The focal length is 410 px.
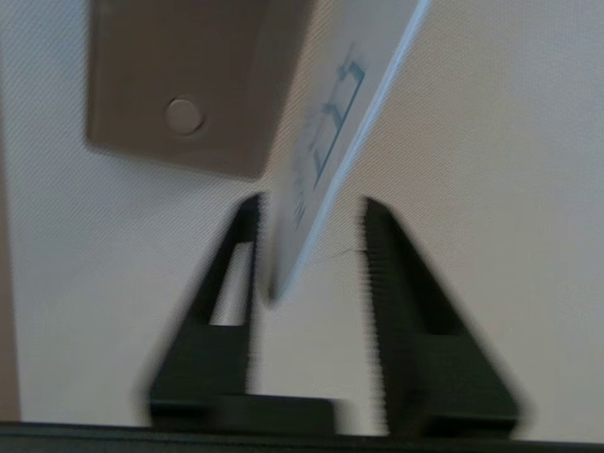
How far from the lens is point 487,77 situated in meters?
0.166

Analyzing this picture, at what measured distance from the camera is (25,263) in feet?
0.647

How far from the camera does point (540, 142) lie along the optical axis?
0.183 metres

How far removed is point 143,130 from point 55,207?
0.063m

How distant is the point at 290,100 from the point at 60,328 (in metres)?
0.179

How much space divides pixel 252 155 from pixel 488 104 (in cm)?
10.0

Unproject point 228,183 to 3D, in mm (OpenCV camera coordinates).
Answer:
(-34, -20, 186)

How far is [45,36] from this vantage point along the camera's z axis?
150 millimetres

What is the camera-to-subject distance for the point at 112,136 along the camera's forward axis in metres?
0.165

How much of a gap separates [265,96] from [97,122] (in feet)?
0.230

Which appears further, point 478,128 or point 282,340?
point 282,340

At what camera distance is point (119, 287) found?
208 millimetres

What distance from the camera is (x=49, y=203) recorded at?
184mm

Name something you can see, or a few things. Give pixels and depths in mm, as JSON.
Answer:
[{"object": "backplate", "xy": [184, 88], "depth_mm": 157}]

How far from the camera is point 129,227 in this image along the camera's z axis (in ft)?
0.626

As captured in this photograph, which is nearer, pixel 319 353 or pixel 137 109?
pixel 137 109

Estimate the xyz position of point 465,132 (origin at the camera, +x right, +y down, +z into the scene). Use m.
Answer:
(0.069, -0.040, 0.177)

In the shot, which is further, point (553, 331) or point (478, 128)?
point (553, 331)
